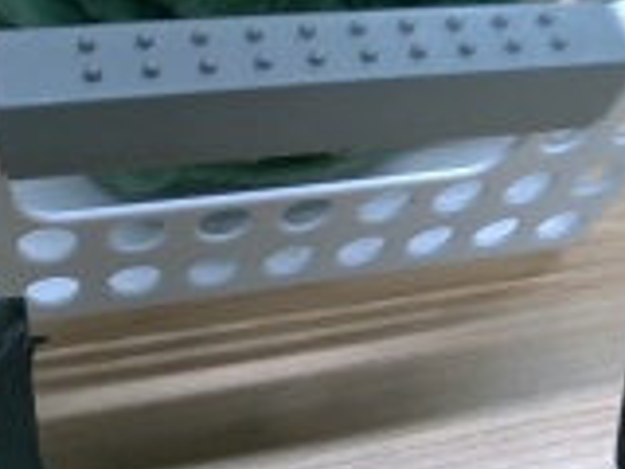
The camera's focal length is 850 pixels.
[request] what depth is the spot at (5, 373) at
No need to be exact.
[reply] 9cm
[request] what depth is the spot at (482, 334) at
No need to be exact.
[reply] 17cm
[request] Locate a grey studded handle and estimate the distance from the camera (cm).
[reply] (314, 84), 10cm
